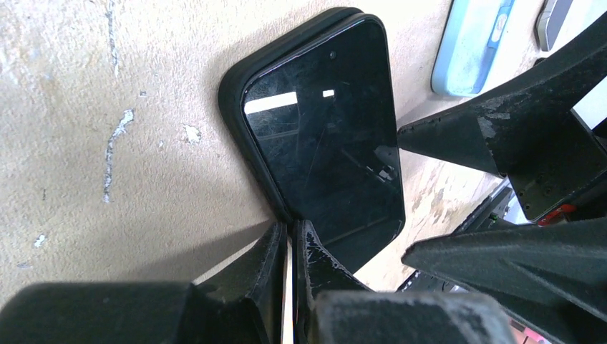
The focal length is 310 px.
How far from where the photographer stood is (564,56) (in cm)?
14.9

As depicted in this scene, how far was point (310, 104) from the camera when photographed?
126 mm

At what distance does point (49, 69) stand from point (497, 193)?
0.531 metres

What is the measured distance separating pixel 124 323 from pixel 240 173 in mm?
100

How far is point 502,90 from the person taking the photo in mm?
161

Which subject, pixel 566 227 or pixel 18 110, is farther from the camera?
pixel 566 227

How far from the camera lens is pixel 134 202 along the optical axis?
0.337ft

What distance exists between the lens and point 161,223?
112 millimetres

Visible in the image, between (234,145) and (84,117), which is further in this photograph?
(234,145)

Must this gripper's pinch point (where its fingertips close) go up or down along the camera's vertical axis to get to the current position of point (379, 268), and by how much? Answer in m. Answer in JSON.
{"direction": "down", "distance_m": 0.056}

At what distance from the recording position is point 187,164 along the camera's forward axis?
0.111m

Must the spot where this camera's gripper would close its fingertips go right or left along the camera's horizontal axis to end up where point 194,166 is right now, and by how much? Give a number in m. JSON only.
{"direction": "left", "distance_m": 0.034}

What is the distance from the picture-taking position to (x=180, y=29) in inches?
3.69

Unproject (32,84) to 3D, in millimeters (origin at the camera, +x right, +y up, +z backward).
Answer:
(-68, 22, -75)

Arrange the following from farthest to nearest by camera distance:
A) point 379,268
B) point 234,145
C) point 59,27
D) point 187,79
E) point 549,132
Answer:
point 379,268
point 549,132
point 234,145
point 187,79
point 59,27

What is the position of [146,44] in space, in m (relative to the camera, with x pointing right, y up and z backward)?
(-0.047, 0.038, -0.089)

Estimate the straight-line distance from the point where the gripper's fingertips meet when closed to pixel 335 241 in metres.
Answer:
0.034

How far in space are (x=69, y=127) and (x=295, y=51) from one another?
0.075 metres

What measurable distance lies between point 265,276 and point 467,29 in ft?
0.729

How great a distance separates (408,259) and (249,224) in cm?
7.2

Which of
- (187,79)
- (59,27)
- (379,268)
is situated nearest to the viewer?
(59,27)

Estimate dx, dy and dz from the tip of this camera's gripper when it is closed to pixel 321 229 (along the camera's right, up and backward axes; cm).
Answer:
(1.5, -0.3, -1.1)

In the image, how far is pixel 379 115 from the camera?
0.506ft

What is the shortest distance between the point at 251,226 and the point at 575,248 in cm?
12.2

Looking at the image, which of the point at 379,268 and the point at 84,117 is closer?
the point at 84,117

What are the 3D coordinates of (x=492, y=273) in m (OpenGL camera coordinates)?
(0.074, -0.040, -0.123)

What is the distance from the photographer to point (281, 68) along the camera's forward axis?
112mm
